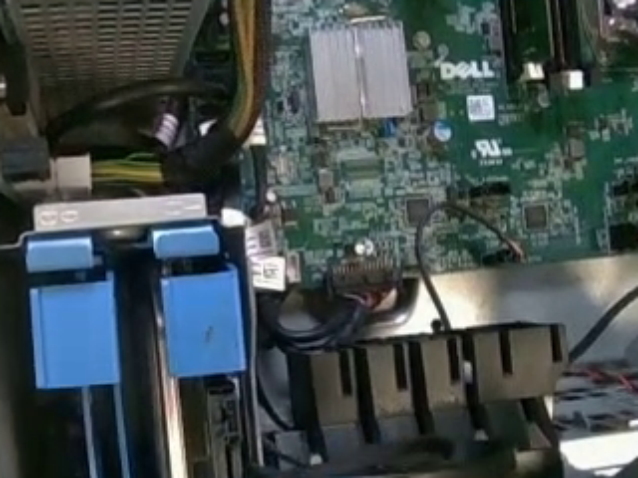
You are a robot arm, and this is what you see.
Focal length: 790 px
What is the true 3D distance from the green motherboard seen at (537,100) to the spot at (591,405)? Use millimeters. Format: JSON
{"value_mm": 144}
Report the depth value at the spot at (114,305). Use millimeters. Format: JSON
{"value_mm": 202}
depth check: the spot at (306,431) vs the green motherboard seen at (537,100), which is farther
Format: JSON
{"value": "green motherboard seen at (537,100)"}
